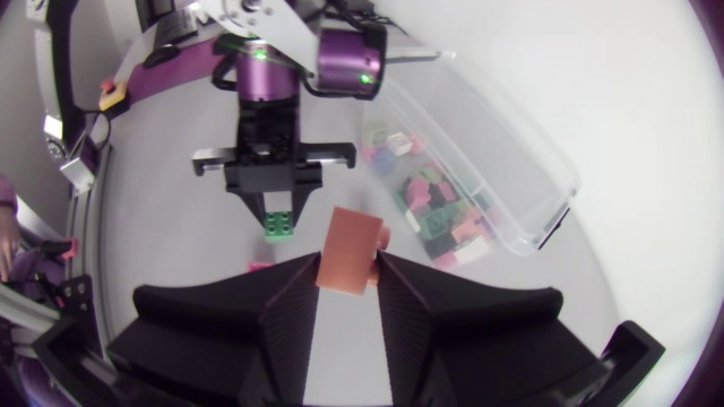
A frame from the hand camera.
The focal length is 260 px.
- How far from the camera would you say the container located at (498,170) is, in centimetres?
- approximately 33.4 cm
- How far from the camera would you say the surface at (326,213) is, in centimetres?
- approximately 35.7 cm
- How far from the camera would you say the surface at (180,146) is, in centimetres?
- approximately 38.4 cm
